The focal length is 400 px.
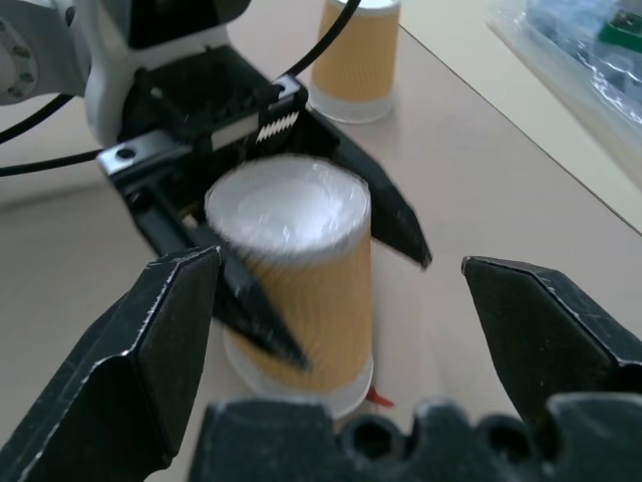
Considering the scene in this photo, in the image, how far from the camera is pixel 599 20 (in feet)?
1.197

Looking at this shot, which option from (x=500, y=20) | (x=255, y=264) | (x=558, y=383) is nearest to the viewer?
(x=558, y=383)

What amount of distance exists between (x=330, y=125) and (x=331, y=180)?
0.032 meters

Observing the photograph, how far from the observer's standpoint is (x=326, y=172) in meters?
0.142

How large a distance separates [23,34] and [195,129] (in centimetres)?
10.2

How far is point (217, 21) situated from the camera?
13.4 cm

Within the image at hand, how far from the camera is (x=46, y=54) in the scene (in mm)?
174

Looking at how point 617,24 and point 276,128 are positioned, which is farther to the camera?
point 617,24

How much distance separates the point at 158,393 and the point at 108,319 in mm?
14

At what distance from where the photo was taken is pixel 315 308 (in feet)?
0.433

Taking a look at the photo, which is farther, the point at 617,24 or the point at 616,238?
the point at 617,24

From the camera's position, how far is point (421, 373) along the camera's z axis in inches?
7.55

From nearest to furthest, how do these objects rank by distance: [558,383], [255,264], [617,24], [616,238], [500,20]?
[558,383] → [255,264] → [616,238] → [617,24] → [500,20]

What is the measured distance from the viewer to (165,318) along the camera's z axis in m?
0.066

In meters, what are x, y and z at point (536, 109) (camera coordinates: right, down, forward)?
(0.192, -0.114, 0.342)

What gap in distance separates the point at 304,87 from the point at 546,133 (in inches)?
10.14

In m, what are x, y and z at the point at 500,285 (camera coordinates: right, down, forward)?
(0.041, 0.010, 0.087)

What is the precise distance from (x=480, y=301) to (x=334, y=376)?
0.266 feet

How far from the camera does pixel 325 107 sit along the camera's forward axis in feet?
1.009

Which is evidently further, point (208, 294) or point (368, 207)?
point (368, 207)

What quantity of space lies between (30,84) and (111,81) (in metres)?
0.079

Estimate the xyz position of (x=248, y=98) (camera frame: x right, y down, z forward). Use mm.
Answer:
(-25, -52, 145)

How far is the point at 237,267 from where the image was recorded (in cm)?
11.7
